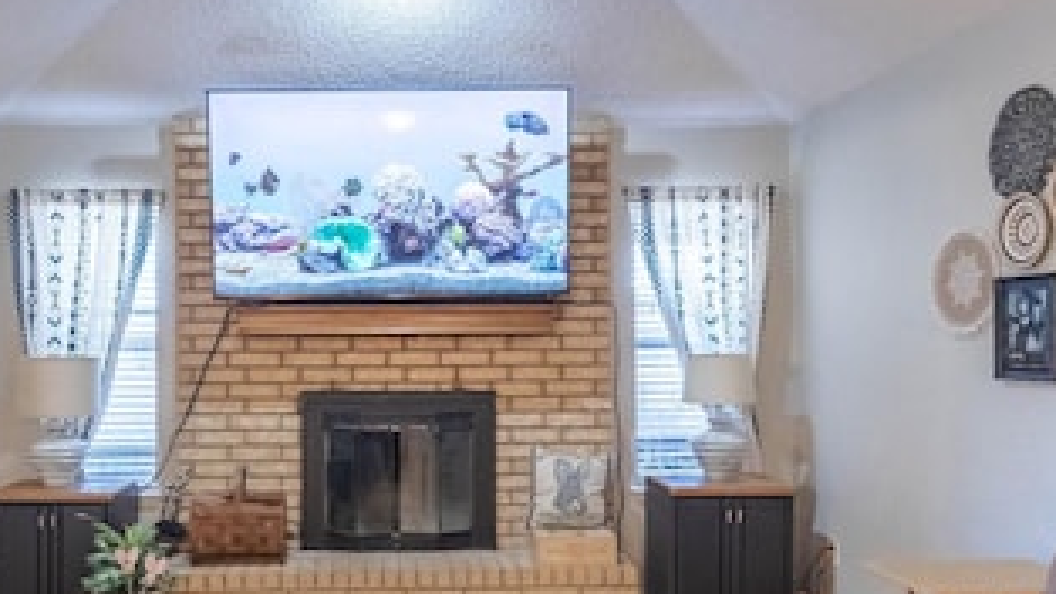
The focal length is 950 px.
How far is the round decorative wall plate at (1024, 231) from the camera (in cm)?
326.8
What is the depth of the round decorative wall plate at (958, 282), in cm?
360.7
